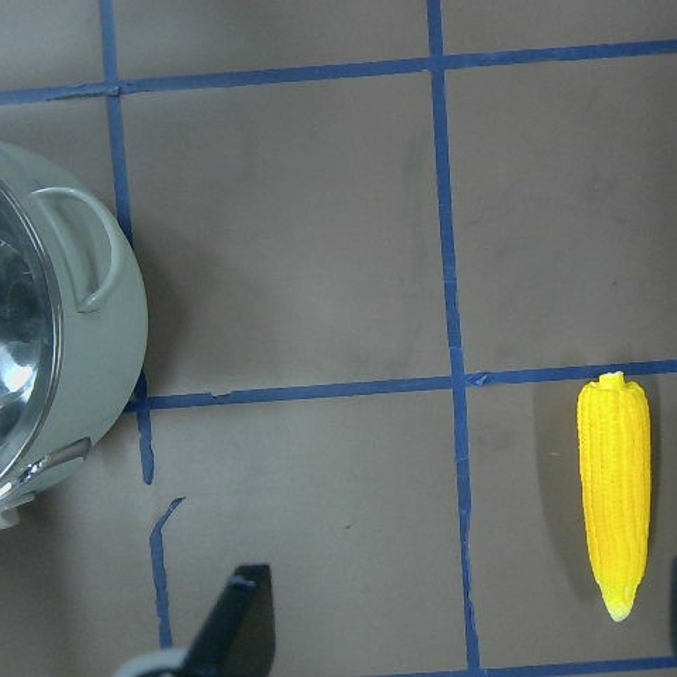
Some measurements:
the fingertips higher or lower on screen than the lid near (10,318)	lower
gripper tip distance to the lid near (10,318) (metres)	0.43
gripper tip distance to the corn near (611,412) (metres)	0.33
